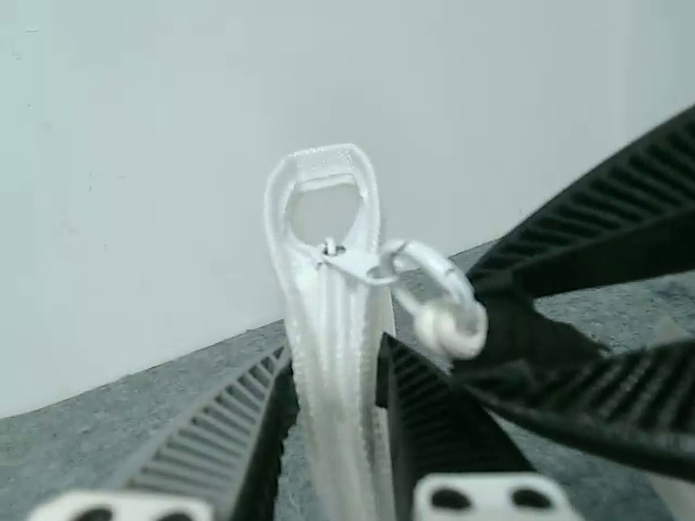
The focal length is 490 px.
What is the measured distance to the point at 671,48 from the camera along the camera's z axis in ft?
1.80

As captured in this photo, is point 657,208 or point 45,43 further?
point 45,43

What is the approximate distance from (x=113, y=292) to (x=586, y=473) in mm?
391

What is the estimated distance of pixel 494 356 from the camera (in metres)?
0.10

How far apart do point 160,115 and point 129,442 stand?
0.26m

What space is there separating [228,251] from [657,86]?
0.53 m

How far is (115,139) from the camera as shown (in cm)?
41.0

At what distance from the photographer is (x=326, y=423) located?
11.3 cm

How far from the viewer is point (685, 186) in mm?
84

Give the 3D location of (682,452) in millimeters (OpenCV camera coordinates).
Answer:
(44, 25, 65)

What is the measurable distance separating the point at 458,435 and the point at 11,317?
449 millimetres

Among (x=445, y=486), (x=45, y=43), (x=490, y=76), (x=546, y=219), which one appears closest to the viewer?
(x=445, y=486)

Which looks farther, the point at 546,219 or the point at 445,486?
the point at 546,219

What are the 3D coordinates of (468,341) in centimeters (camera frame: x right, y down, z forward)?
(2.4, 1.5, 9.8)

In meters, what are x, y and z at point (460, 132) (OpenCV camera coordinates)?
(0.119, -0.140, 0.518)

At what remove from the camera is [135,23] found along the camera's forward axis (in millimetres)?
385

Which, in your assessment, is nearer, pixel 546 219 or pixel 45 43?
pixel 546 219

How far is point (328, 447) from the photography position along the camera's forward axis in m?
0.11

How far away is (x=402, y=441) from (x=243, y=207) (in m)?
0.40

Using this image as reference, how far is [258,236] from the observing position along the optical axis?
1.571ft

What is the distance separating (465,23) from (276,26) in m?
0.18

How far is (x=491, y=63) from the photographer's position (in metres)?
0.49

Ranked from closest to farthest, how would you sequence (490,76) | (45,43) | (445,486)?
(445,486) < (45,43) < (490,76)
